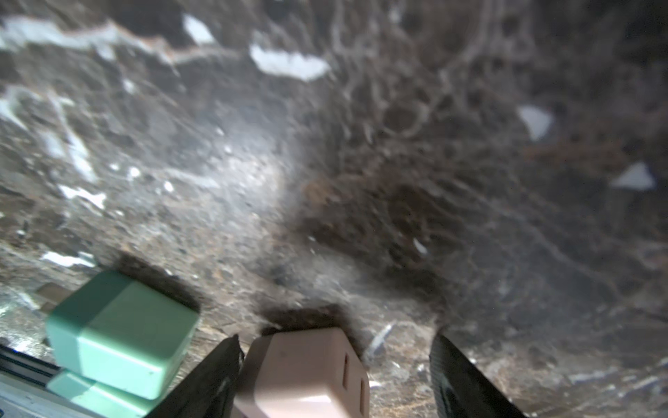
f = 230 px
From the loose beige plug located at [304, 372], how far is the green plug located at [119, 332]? My estimate is 7.1 centimetres.
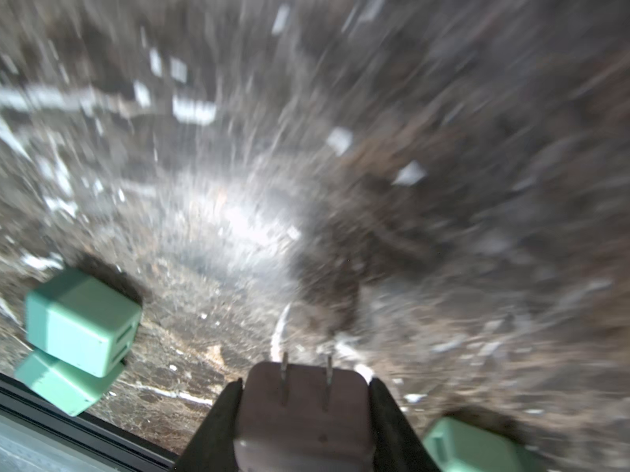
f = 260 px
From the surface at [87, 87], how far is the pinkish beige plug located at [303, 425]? My estimate is 14.5 centimetres.
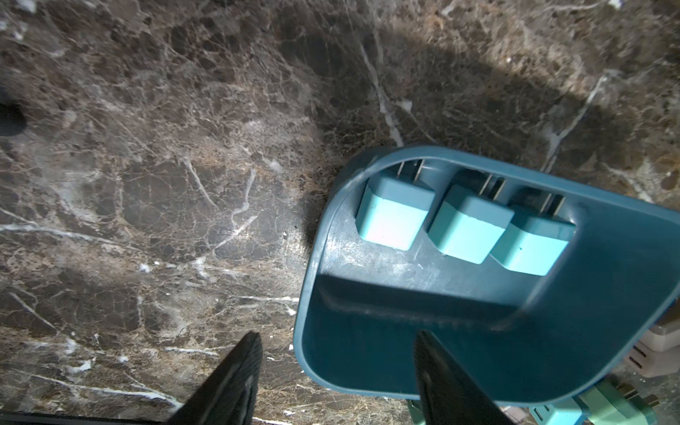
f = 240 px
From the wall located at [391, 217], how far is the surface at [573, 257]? My estimate is 17.6 centimetres.
